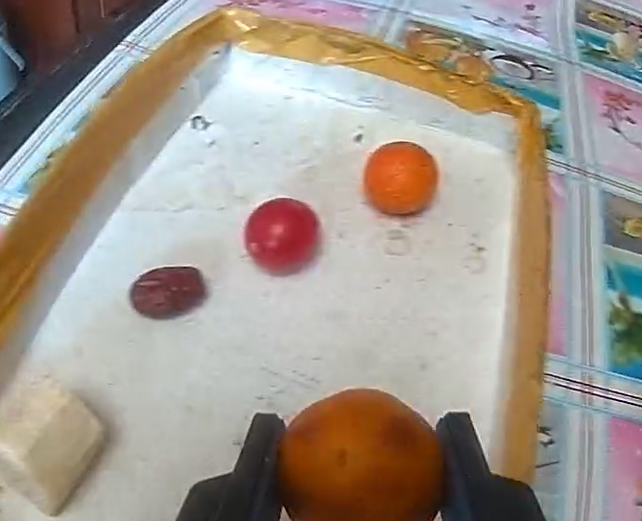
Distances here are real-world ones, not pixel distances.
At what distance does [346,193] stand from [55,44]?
58.08 inches

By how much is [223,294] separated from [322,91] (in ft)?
0.481

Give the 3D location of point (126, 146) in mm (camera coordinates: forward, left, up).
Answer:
(256, 89, 52)

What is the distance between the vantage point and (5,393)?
0.638 feet

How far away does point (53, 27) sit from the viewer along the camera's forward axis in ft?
4.558

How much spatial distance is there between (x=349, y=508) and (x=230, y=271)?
0.162m

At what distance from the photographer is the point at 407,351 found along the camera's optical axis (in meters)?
0.229

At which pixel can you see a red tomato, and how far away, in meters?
(280, 234), 0.235 meters

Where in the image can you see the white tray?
(519, 231)

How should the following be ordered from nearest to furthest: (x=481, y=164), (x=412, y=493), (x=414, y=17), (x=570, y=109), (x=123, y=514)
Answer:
1. (x=412, y=493)
2. (x=123, y=514)
3. (x=481, y=164)
4. (x=570, y=109)
5. (x=414, y=17)

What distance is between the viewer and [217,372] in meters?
0.214

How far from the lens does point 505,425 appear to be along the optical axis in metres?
0.195

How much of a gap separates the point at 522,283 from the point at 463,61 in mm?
220

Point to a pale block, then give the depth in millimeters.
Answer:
(44, 452), 159 millimeters

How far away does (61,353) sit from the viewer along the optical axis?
210mm

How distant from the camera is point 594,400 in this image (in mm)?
224

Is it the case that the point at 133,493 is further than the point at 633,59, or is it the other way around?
the point at 633,59

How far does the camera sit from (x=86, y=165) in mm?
230

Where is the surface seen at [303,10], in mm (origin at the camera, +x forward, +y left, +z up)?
(419, 15, 189)

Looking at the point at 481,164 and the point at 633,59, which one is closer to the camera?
the point at 481,164

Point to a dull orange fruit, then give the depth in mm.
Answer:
[361,470], 96 mm

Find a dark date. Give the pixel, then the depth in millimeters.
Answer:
(166,291), 222 millimeters
